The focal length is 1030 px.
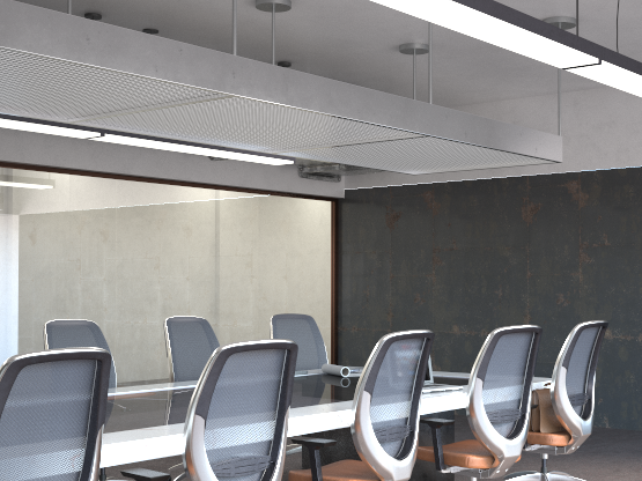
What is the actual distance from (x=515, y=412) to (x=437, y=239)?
578 cm

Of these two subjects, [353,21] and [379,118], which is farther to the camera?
[353,21]

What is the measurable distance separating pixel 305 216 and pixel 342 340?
1.54 m

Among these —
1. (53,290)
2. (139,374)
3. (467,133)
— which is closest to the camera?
(467,133)

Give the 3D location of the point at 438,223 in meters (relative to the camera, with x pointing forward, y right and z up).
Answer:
(11.24, 1.30, 0.18)

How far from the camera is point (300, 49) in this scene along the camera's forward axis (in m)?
8.60

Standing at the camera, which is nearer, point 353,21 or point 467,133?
point 467,133

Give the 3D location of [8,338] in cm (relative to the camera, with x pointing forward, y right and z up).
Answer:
(900, -266, -84)

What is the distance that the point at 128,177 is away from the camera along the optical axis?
9966 mm

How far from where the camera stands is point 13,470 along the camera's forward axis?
136 inches

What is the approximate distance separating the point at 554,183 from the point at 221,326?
12.3 feet

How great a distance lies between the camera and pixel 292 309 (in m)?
11.6

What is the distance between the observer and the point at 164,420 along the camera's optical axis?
4.82 meters

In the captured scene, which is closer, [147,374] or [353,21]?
[353,21]

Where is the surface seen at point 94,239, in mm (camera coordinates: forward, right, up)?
(9685, -2083, 2)

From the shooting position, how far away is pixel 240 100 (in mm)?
5265

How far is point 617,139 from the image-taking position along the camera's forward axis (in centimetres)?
986

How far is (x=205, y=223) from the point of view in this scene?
1070 centimetres

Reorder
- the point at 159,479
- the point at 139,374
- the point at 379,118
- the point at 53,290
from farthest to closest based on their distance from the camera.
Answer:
the point at 139,374 > the point at 53,290 > the point at 379,118 > the point at 159,479

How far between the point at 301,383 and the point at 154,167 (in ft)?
13.3

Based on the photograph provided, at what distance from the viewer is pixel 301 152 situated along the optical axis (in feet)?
23.6

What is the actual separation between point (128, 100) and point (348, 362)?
717 centimetres

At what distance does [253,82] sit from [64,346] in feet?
7.80
